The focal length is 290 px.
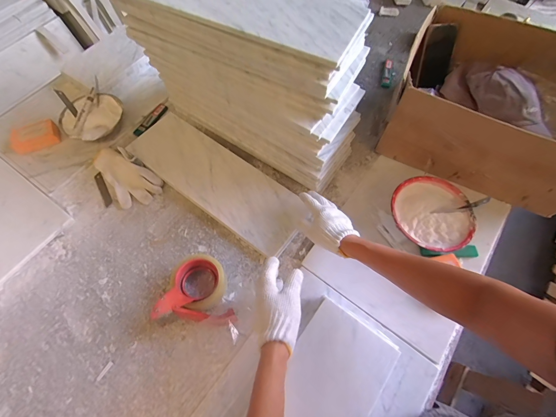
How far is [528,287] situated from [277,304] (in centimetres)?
153.4

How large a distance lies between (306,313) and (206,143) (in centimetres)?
45.8

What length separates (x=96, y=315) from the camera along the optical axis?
0.564 metres

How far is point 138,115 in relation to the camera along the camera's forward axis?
773 millimetres

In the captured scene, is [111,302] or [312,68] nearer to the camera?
[312,68]

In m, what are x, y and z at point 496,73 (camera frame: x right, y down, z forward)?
(0.469, -0.290, 0.622)

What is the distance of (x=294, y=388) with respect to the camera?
469mm

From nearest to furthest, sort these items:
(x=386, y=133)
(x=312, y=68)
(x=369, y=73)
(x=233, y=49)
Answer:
(x=312, y=68)
(x=233, y=49)
(x=386, y=133)
(x=369, y=73)

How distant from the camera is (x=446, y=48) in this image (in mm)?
668

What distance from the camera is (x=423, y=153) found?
64.6 centimetres

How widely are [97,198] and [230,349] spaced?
45.5 cm

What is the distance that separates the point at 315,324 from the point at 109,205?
1.709 feet

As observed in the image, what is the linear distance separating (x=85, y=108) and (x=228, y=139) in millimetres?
356

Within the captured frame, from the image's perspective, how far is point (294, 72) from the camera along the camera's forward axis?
47.5cm

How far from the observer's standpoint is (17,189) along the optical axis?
2.227 feet

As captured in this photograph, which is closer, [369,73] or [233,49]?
[233,49]

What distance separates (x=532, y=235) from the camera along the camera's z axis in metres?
1.257

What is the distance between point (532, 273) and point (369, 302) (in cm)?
125.7

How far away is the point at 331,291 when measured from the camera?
57.4 cm

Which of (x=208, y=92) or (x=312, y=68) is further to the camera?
(x=208, y=92)

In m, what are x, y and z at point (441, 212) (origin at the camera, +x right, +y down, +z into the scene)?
(0.340, 0.008, 0.603)

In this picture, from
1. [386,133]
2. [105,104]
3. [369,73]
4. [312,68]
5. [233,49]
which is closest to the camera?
[312,68]

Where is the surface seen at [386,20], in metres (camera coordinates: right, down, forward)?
(0.352, -0.609, 0.940)
